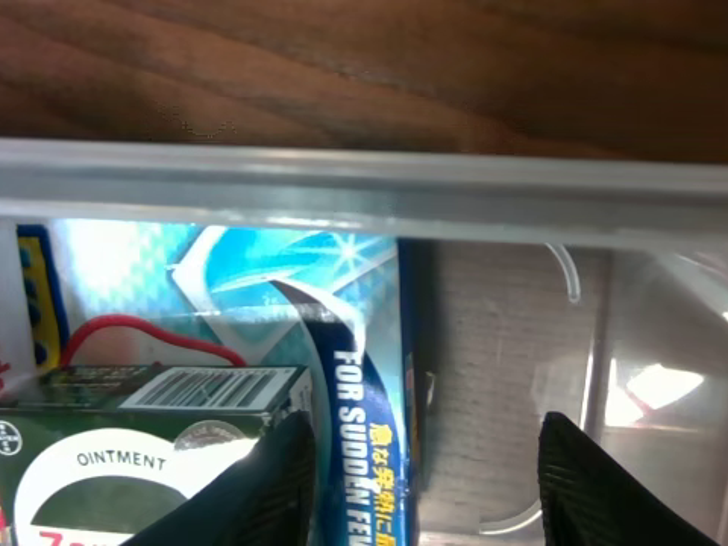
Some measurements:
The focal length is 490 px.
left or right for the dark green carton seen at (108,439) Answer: left
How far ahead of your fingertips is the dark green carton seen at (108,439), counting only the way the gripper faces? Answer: 0.7 centimetres
